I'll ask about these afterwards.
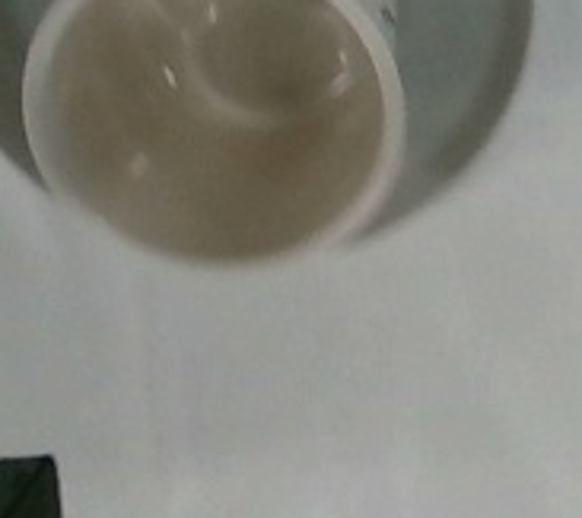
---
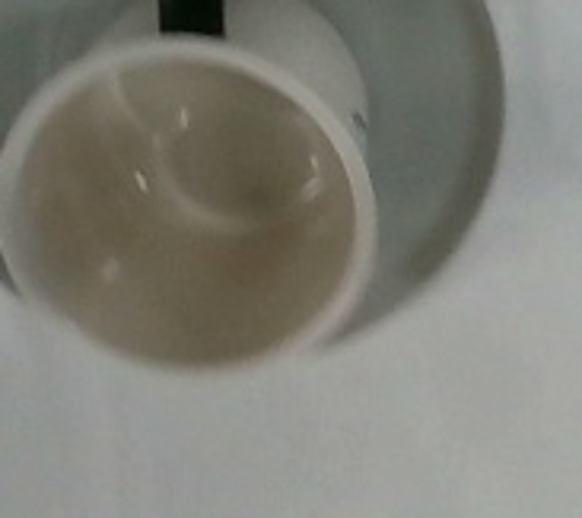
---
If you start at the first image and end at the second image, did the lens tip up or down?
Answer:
up
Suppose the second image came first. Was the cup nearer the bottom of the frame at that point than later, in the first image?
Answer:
yes
